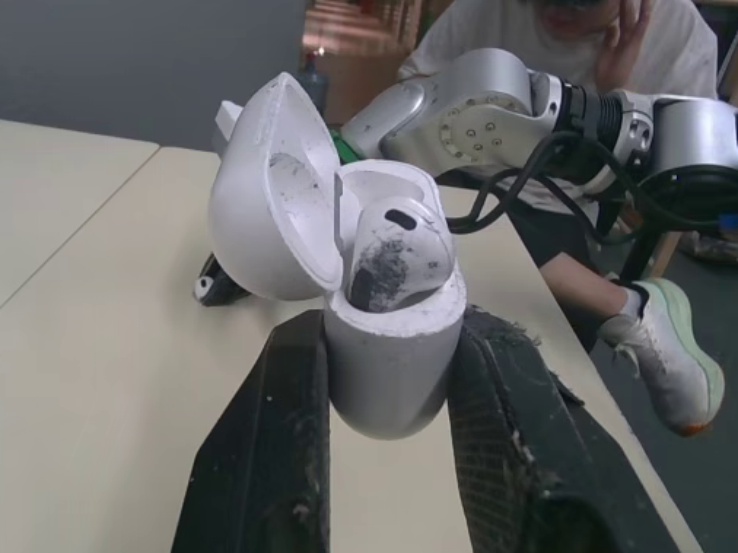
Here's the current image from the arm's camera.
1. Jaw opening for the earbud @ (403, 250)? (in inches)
about 0.6 in
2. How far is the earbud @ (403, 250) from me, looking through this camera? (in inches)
about 3.0 in
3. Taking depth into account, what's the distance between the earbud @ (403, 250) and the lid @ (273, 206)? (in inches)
about 0.7 in
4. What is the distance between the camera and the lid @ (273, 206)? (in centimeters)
about 7.3 cm
